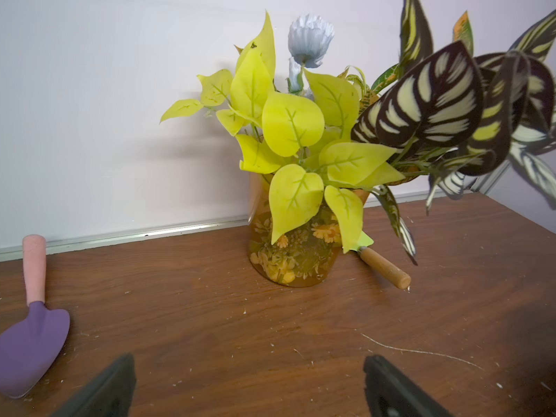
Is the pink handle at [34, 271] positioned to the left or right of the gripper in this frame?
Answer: Left.
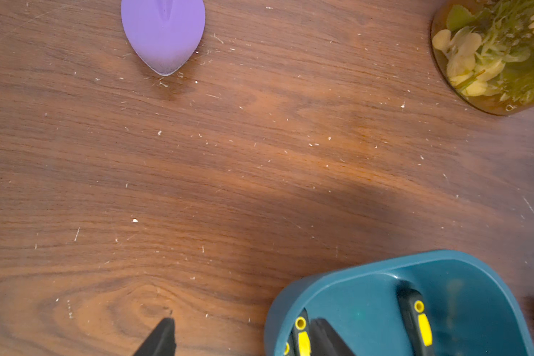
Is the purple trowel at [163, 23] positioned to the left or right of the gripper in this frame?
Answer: Left.
